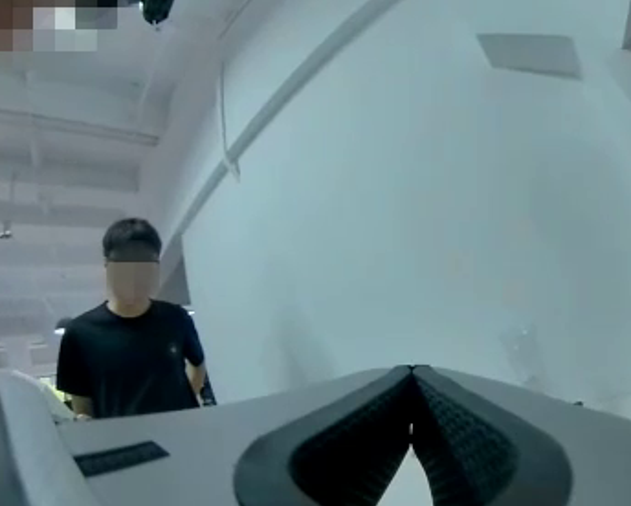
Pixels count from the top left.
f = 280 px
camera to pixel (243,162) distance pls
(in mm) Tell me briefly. 1434 mm, roughly.
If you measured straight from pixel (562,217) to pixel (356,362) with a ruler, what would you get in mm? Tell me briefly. Estimated: 751 mm.
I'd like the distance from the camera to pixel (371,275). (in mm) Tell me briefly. Close to 837 mm.
